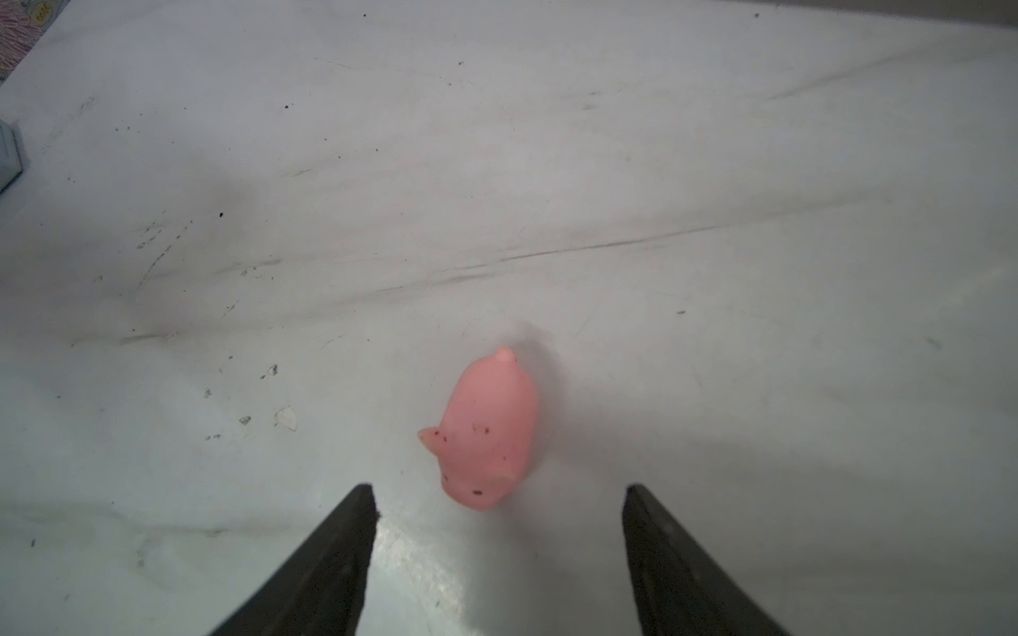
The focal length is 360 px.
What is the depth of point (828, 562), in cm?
10.1
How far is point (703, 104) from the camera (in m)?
0.151
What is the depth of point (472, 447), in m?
0.108
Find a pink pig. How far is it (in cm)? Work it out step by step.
Position in the image: (479, 442)
Opposite edges: (449, 400), (528, 459)
Size in pixels = sqrt((528 - 449)**2 + (459 - 400)**2) = 99 px
True size ~ 3.0 cm
Distance = focal length * true size / size in pixels = 360 * 3.0 / 99 = 10.9 cm
